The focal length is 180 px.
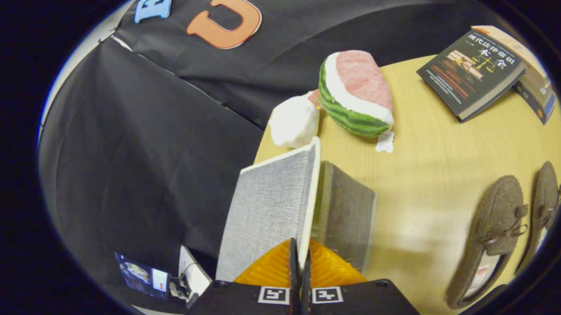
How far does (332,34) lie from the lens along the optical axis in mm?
440

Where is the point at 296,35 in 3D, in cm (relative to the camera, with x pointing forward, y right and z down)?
(48.6, 3.5, -50.0)

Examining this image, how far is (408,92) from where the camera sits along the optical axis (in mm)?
319

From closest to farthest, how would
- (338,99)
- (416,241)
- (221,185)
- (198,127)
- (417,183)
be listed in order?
(416,241) → (417,183) → (338,99) → (198,127) → (221,185)

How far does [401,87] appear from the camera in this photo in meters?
0.340

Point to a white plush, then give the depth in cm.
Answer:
(294, 122), 43.0 cm

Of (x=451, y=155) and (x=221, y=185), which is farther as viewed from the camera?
(x=221, y=185)

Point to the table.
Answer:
(432, 168)

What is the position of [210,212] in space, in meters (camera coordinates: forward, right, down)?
(0.915, -0.407, 0.352)

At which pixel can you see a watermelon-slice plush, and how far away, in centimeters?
(358,94), 28.2 centimeters

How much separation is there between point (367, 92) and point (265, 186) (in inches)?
9.99

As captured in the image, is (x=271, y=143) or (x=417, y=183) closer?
(x=417, y=183)

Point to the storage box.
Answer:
[345, 218]

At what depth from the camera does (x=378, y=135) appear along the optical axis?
29.1 centimetres

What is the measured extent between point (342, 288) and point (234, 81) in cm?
90.4

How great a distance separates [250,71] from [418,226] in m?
0.831

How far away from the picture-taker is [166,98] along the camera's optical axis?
0.732m

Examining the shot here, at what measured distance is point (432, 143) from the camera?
23.7cm

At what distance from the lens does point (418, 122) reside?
275mm

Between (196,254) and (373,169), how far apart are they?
1096 mm

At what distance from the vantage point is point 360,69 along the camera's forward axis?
29.9 centimetres
